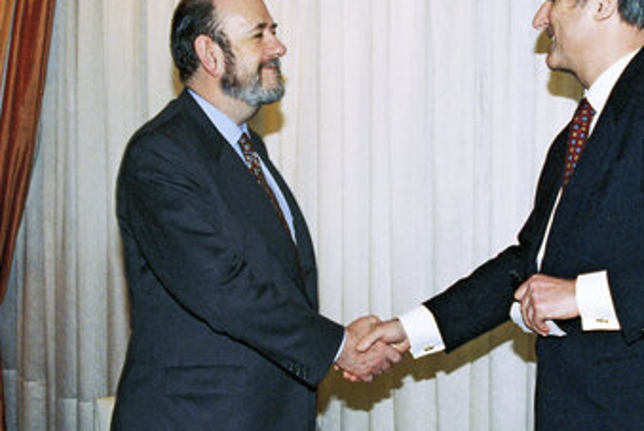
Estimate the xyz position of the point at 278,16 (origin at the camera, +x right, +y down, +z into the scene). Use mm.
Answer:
(-171, -791, 4258)

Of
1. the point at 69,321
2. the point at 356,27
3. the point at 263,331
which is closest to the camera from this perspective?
the point at 263,331

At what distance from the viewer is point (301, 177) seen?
13.8 ft

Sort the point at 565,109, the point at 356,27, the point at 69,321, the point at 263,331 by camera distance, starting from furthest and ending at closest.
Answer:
the point at 69,321
the point at 356,27
the point at 565,109
the point at 263,331

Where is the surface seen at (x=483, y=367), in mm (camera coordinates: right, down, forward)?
(548, 515, 3566)

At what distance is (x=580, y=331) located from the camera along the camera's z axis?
85.0 inches

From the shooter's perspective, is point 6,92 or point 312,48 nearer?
point 312,48

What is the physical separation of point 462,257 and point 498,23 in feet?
2.61

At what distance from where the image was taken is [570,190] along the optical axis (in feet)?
7.32

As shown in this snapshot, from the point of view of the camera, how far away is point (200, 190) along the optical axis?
100 inches

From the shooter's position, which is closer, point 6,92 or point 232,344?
point 232,344

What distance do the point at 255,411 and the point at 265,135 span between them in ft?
6.65

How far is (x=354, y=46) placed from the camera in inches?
157

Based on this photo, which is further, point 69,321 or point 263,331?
point 69,321

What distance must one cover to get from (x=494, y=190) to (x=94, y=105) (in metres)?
2.35

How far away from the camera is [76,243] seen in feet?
17.1

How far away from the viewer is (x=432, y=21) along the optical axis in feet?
12.1

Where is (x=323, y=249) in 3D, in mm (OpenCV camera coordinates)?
(9, 134, 4152)

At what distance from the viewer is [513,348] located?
3454mm

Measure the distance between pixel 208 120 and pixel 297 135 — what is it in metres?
1.58

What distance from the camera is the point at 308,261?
283 centimetres

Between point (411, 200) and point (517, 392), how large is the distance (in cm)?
79

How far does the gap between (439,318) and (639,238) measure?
32.7 inches
